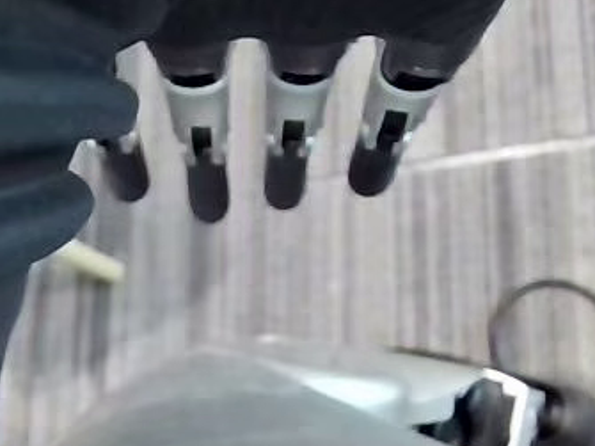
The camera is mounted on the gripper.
The camera sees point (368,22) at a depth of 7.9 centimeters.
Relative to the camera, point (20,228) sits at a depth of 7.1 centimeters.
In this image, the depth of point (20,235) is roughly 7.1 centimeters.
